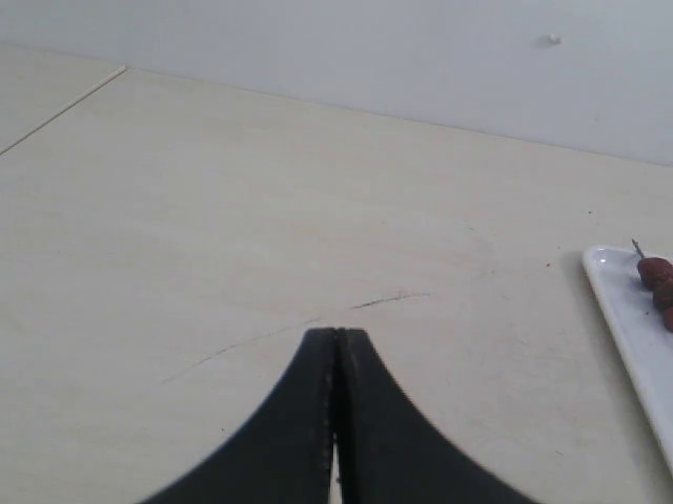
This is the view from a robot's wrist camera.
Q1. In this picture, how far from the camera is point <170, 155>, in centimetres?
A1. 51.7 cm

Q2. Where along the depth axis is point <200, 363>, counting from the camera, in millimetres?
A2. 320 mm

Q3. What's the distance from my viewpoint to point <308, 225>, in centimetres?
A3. 45.2 cm

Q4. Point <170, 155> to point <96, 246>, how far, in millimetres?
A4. 151 mm

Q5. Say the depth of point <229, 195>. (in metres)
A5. 0.474 m

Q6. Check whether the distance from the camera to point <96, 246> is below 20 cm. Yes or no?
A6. no

